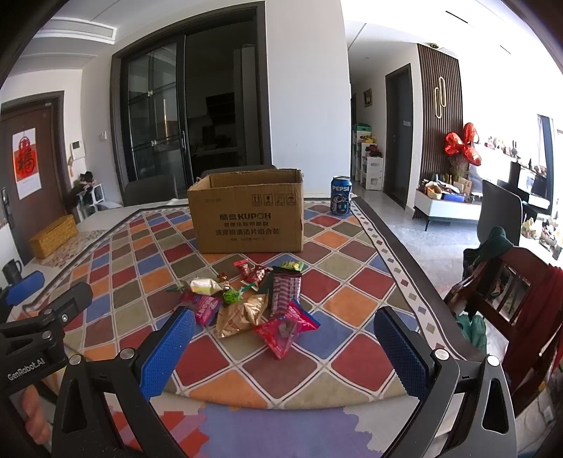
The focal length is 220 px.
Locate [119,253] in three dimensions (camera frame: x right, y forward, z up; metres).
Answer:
(-0.464, 0.482, -0.031)

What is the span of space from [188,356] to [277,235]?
281 mm

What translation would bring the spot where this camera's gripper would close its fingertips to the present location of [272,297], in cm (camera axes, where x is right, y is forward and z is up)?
(-2.0, 19.7, -4.8)

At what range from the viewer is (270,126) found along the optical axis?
140.5cm

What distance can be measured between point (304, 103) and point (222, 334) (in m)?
1.55

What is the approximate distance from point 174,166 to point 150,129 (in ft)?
1.52

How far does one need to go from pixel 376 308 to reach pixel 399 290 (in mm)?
67

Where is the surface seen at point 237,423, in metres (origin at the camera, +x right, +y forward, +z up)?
(-0.048, 0.161, -0.185)

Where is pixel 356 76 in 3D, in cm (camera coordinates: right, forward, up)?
(145.6, 324.6, 333.1)

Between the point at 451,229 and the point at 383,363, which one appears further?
the point at 451,229

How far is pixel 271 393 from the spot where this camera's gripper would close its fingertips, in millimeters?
138

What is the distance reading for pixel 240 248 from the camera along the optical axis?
17.92 inches

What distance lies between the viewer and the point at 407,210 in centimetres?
260.1

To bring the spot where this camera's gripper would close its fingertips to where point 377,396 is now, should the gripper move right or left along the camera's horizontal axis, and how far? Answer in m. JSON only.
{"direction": "right", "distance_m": 0.099}

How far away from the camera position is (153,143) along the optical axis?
1.58 m

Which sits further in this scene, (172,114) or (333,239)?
(172,114)

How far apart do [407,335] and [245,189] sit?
36.3cm

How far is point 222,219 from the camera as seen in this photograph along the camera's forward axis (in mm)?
419

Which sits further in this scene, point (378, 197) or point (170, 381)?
point (378, 197)

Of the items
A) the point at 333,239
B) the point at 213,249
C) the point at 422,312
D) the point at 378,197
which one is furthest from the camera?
the point at 378,197

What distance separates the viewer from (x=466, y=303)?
1.329 ft

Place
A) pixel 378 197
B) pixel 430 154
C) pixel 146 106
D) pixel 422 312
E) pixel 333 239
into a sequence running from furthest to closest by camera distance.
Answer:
pixel 378 197, pixel 430 154, pixel 146 106, pixel 333 239, pixel 422 312

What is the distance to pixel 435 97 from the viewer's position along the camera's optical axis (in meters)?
1.62

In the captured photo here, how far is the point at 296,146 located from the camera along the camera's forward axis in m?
1.47

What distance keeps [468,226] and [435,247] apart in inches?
42.78

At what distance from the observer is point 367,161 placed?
3305 mm

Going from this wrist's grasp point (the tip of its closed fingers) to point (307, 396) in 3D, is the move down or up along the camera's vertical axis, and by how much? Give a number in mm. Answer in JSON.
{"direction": "down", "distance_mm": 125}
